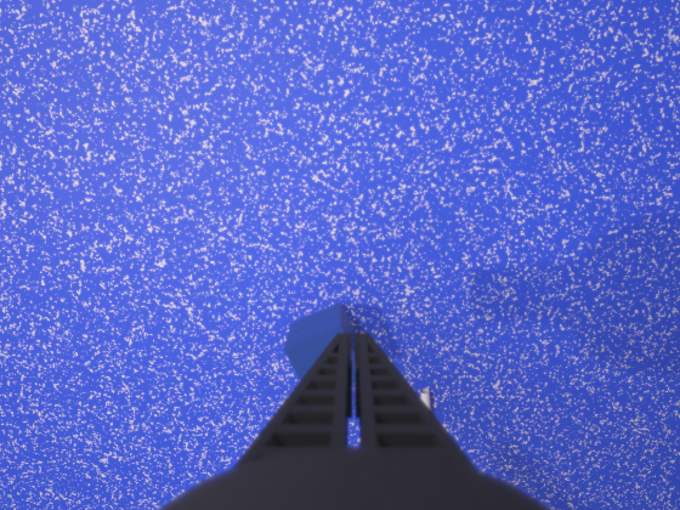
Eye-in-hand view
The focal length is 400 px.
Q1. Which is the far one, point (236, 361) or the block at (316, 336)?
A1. point (236, 361)

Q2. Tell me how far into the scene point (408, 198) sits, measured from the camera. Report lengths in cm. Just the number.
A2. 18.8

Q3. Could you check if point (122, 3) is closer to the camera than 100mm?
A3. nope

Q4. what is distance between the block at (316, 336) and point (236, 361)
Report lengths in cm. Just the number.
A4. 5.9

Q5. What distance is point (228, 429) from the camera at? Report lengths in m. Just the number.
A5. 0.222

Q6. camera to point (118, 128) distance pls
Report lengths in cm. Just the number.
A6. 18.0

